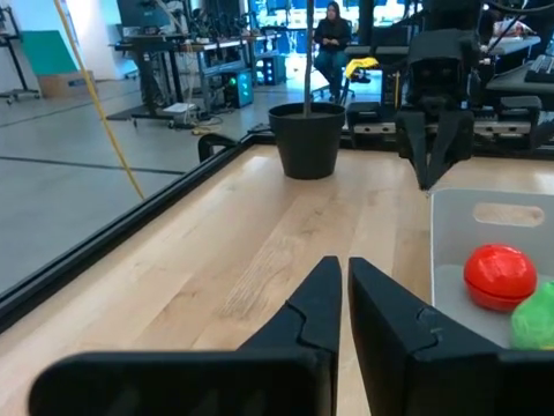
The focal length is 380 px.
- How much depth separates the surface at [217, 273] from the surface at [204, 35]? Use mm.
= 3681
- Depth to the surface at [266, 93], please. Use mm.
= 4994
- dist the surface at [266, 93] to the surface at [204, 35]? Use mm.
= 1169
